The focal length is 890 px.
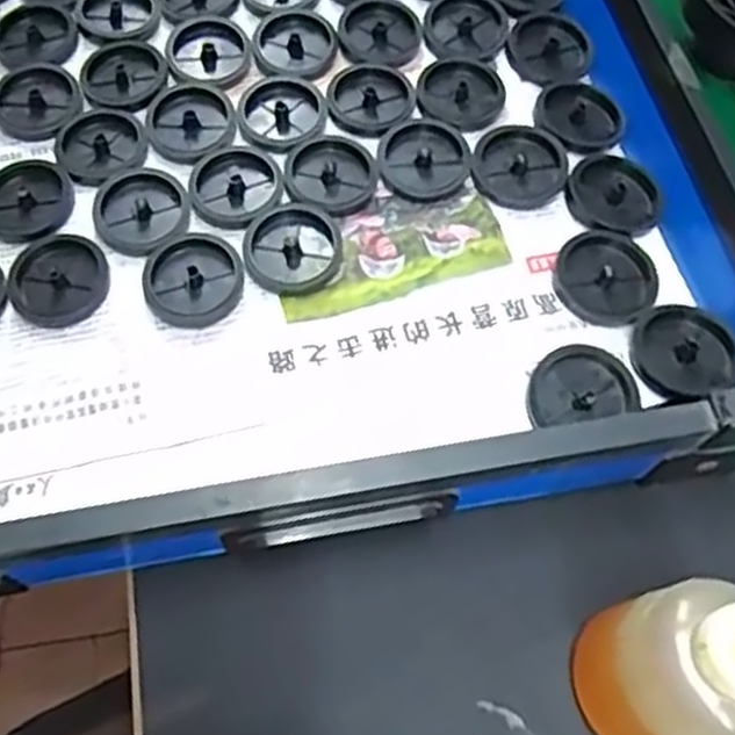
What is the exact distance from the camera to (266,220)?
488 mm

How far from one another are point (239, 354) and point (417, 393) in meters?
0.093

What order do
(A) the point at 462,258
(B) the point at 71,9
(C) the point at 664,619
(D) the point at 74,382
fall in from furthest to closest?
1. (B) the point at 71,9
2. (A) the point at 462,258
3. (D) the point at 74,382
4. (C) the point at 664,619

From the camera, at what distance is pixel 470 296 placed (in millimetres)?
475

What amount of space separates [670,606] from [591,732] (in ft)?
0.301

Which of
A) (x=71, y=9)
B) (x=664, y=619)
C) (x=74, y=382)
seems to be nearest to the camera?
(x=664, y=619)

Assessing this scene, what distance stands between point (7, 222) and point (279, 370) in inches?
7.12

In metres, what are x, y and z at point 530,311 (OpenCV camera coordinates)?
(0.085, -0.030, 0.475)

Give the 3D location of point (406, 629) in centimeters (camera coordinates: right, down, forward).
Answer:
(1.7, 11.7, 42.3)

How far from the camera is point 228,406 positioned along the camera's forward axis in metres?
0.441

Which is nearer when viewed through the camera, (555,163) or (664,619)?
(664,619)

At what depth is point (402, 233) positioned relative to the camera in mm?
493

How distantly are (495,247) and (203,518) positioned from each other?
22.4 centimetres

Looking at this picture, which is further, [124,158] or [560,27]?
[560,27]

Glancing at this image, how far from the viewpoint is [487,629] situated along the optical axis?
0.429 m

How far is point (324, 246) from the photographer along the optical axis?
483 millimetres

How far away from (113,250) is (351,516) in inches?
7.97

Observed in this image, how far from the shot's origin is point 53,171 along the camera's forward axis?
497 mm

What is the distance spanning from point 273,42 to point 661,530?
0.361 metres

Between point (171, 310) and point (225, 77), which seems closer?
point (171, 310)

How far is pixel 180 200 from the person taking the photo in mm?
491

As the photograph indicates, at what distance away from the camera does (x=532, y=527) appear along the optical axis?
0.448m

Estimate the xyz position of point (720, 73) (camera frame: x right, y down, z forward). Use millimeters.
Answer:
(235, -197, 592)
